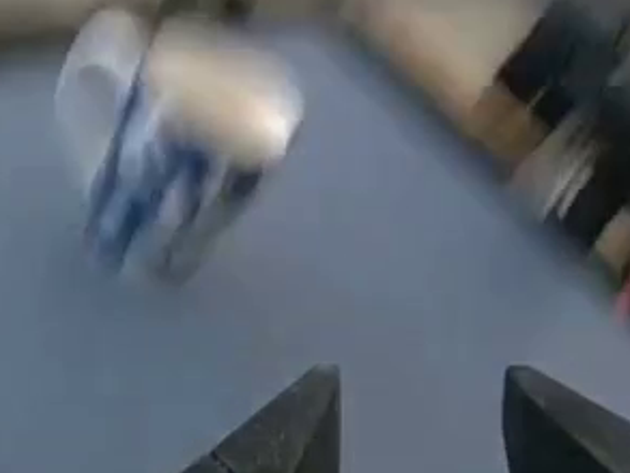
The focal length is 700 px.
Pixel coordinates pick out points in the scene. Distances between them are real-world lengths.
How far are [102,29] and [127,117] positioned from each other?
251mm

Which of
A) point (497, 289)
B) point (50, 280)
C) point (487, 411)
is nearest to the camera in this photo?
point (50, 280)

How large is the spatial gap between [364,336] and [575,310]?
0.282 m

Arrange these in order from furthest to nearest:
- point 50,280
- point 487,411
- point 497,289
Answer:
1. point 497,289
2. point 487,411
3. point 50,280

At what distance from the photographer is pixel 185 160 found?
31.9cm

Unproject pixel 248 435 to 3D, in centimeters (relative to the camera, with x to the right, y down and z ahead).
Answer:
(-0.7, 2.3, 7.8)

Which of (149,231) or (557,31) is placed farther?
(557,31)

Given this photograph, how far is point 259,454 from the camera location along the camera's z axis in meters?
0.074

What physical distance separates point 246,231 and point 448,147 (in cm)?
34.2

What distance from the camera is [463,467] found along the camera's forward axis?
0.422 meters

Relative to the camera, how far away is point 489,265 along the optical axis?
0.617 metres

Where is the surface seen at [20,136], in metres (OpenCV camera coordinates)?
(-0.171, -0.058, 0.420)

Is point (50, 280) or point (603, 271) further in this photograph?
point (603, 271)

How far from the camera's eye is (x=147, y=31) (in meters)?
0.570

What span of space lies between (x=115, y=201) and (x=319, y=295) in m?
0.161

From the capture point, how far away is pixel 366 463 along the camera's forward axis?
385mm

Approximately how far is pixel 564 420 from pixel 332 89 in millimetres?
627

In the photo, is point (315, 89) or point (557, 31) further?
point (557, 31)

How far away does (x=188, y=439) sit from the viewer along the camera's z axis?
338mm

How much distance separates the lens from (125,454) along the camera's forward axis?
31.7 cm

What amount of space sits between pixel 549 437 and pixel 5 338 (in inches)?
11.74

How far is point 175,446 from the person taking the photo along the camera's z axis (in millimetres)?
332

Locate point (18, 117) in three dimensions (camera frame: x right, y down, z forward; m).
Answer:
(-0.177, -0.071, 0.432)
